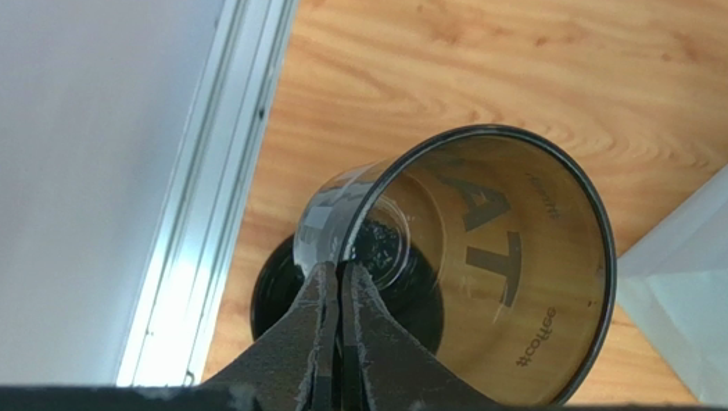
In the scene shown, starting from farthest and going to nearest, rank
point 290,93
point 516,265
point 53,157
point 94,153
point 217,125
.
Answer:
point 217,125 > point 290,93 > point 94,153 > point 53,157 > point 516,265

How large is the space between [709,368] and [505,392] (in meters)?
0.256

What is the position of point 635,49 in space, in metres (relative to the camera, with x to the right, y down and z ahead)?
(0.201, -0.116, 0.449)

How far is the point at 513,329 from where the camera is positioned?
0.184 m

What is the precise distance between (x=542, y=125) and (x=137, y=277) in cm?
30.8

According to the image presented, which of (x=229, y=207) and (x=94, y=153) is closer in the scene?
(x=94, y=153)

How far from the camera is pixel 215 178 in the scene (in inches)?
17.22

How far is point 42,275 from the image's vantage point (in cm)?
25.9

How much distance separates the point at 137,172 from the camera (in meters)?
0.361

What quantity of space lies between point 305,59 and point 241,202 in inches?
4.31

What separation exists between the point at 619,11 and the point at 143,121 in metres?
0.350

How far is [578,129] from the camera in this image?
0.434 m

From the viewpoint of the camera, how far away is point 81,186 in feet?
0.919

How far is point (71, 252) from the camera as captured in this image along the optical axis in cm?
28.6

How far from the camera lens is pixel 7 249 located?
22.4cm

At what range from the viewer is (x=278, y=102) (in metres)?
0.411

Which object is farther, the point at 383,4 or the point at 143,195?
the point at 383,4

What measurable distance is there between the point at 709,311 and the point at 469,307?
198 mm

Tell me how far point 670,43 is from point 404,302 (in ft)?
1.162

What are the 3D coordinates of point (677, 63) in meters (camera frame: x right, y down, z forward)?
(0.233, -0.106, 0.451)

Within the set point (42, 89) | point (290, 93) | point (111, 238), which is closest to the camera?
point (42, 89)

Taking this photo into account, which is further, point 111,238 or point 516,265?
point 111,238

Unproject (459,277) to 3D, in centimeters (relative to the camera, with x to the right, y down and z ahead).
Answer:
(3.3, 2.5, 20.7)
